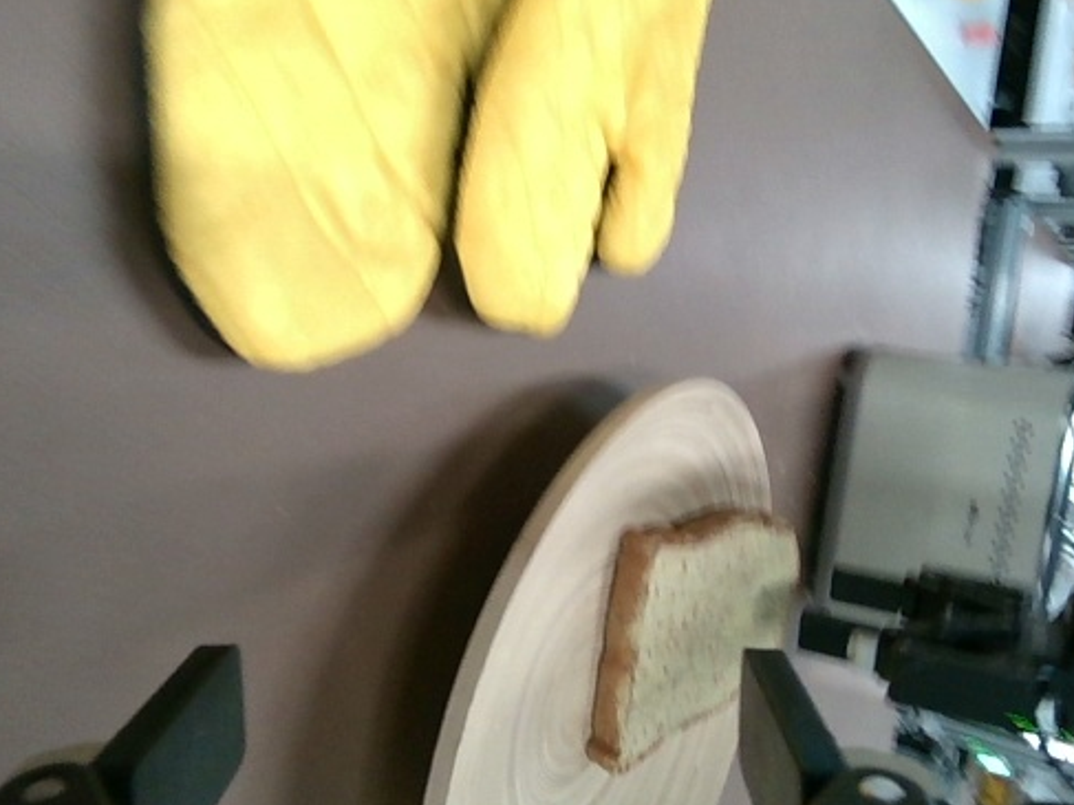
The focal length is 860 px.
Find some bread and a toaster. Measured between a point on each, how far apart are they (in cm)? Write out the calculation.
Bread: pixel (695, 629), depth ≈ 39.8 cm
Toaster: pixel (944, 497), depth ≈ 64.6 cm
Offset across the image ≈ 23.5 cm
Depth offset = 64.6 - 39.8 = 24.8 cm
Distance = √(offset across the image² + depth offset²) = √(23.5² + 24.8²) = 34.2 cm
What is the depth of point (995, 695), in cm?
40.9
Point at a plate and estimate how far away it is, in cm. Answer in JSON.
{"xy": [583, 766], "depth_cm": 37.0}
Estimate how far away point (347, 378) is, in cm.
25.0
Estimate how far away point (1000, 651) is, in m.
0.417
